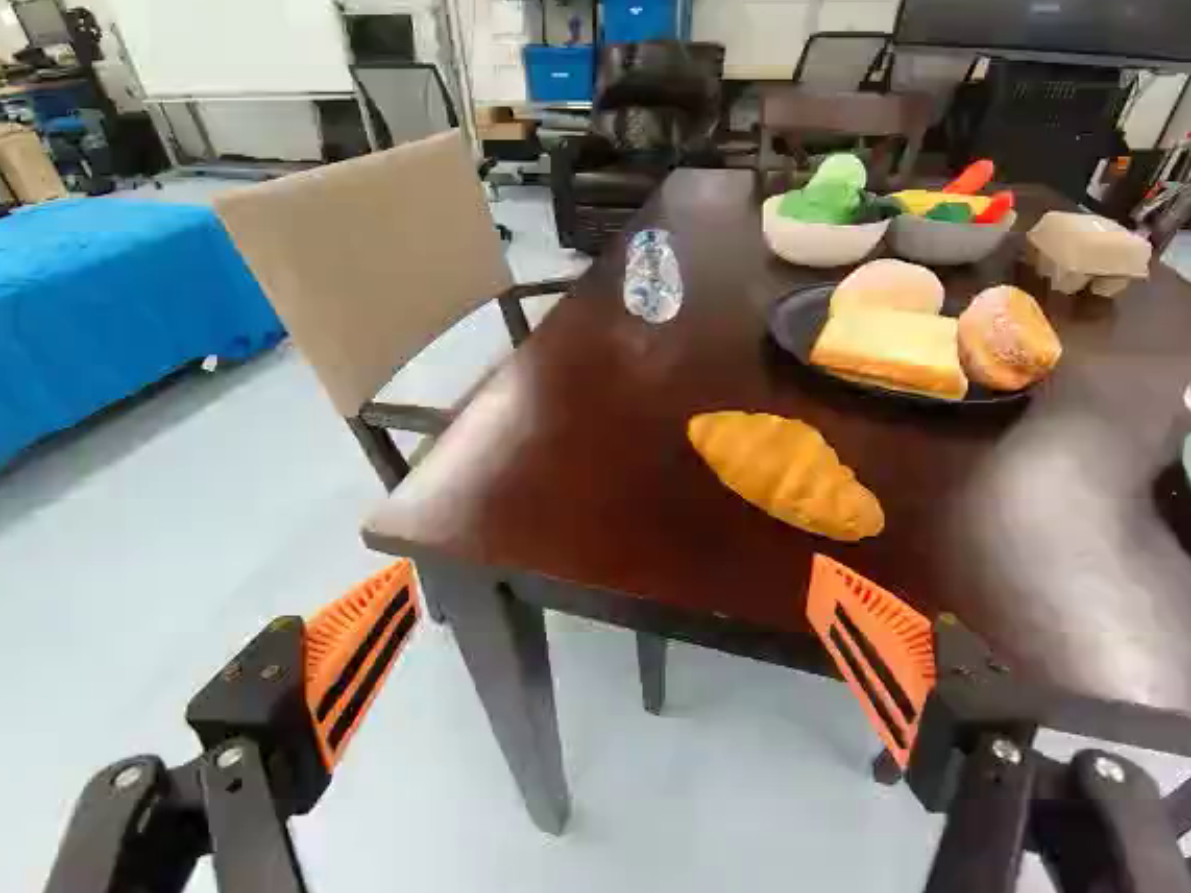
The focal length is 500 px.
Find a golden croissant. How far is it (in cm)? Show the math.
Position in the image: (787, 474)
Opposite edges: (699, 415), (883, 526)
Size in pixels = √((883 - 699)² + (526 - 415)²) = 215 px
Actual size ≈ 13.6 cm
Distance from the camera = focal length × actual size / size in pixels = 500 × 13.6 / 215 = 31.6 cm
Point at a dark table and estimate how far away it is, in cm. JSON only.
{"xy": [572, 485], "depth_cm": 34.6}
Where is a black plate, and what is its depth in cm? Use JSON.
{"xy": [795, 324], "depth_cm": 52.3}
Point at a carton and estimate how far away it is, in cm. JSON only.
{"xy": [1087, 251], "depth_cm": 56.5}
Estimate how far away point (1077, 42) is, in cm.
225.7
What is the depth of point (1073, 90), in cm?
230.8
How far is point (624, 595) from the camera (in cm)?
28.0
